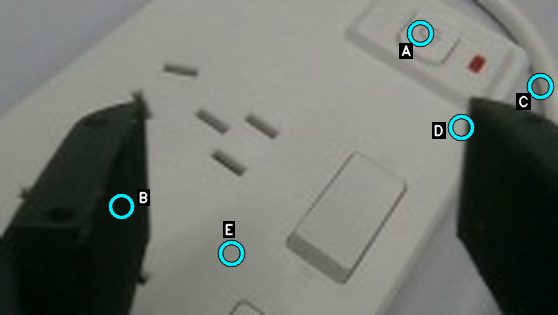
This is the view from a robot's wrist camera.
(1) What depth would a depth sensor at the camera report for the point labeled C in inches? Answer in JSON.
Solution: {"result_in": 8.1}
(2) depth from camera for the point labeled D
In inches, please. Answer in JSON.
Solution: {"result_in": 6.4}
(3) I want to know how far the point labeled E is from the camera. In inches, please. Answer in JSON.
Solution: {"result_in": 5.2}
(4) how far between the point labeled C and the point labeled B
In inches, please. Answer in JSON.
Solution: {"result_in": 6.2}
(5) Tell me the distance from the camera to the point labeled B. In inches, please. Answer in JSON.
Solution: {"result_in": 3.3}
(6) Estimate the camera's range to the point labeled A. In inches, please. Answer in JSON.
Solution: {"result_in": 6.9}
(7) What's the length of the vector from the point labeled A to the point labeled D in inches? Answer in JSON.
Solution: {"result_in": 1.1}
